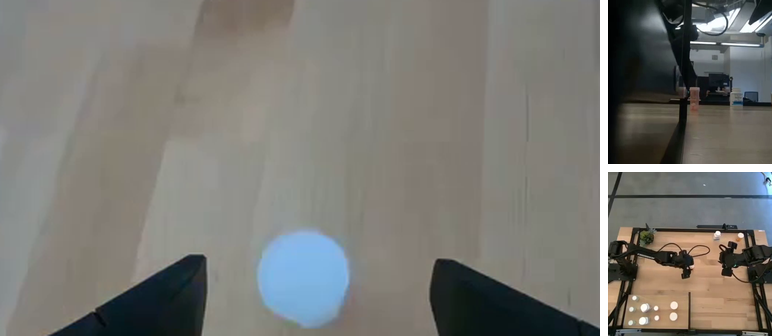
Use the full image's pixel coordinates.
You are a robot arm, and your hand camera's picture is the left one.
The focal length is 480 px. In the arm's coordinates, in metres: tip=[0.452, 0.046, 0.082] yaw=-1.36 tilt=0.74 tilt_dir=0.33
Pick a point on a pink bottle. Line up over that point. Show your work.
Pink bottle: pixel (304, 276)
Going straight down, the gripper lands at: (323, 299)
Error right in the image ≈ -0.006 m
Error up in the image ≈ 0.006 m
Image right, in the arm's axes = (cos(yaw), sin(yaw)) = (cos(-1.36), sin(-1.36)) = (0.209, -0.978)
Image up, in the arm's axes = (-sin(yaw), cos(yaw)) = (0.978, 0.209)
Move = error right * image right + error up * image up = -0.006 * (0.209, -0.978) + 0.006 * (0.978, 0.209) = (0.005, 0.007) m
Goal = tip + move = (0.452, 0.046) + (0.005, 0.007) = (0.457, 0.053) m
Distance to move = sqrt(0.005^2 + 0.007^2) = 0.009 m
Lined up before moving (within 0.02 m)? 0.009 < 0.02, so yes
